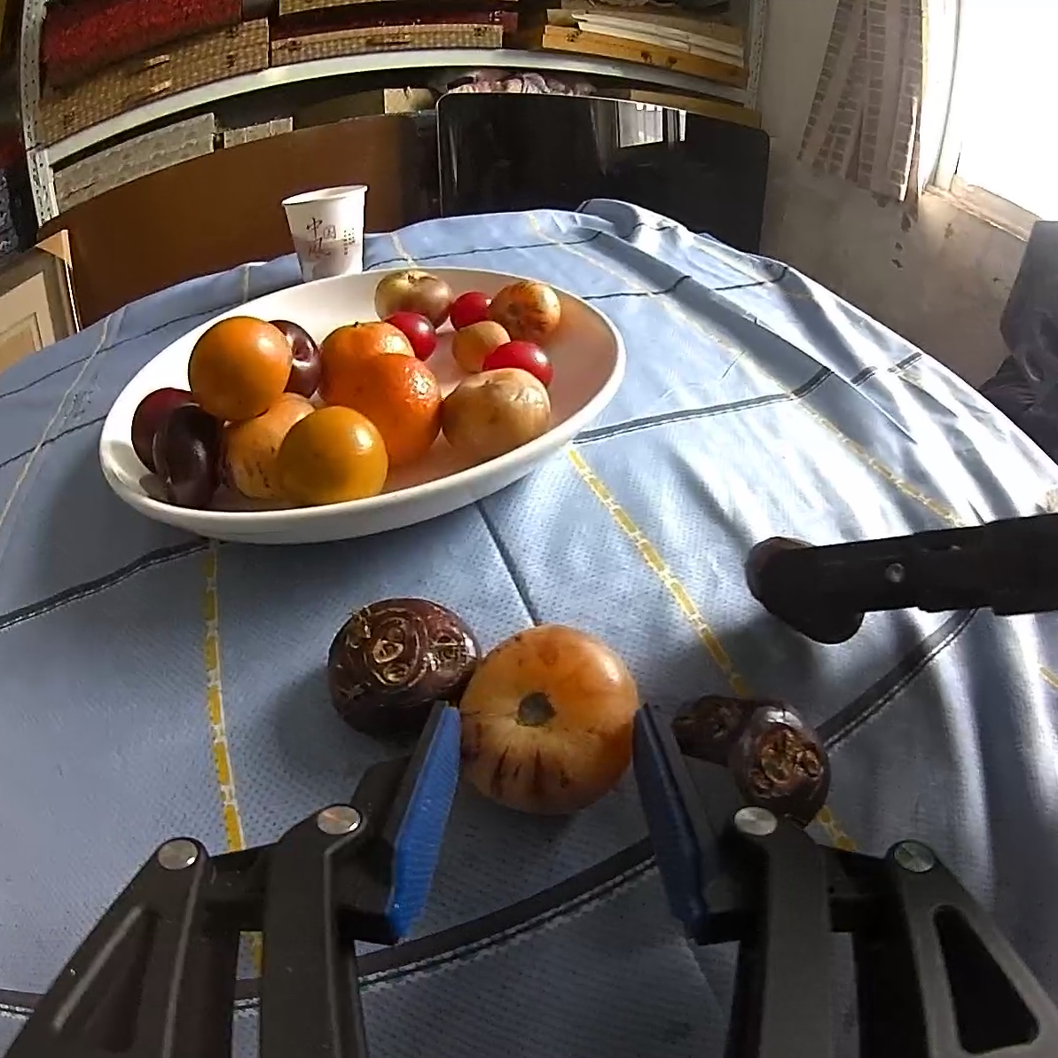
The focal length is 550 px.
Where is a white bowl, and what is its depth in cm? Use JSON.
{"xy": [598, 400], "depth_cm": 19.5}
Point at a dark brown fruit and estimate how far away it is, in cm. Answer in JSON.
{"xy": [403, 679], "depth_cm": 13.4}
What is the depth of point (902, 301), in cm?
109.8
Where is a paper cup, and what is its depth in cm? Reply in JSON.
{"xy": [325, 231], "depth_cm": 34.8}
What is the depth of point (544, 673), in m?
0.126
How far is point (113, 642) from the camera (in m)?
0.156
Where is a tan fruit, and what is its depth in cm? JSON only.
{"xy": [549, 710], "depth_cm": 12.3}
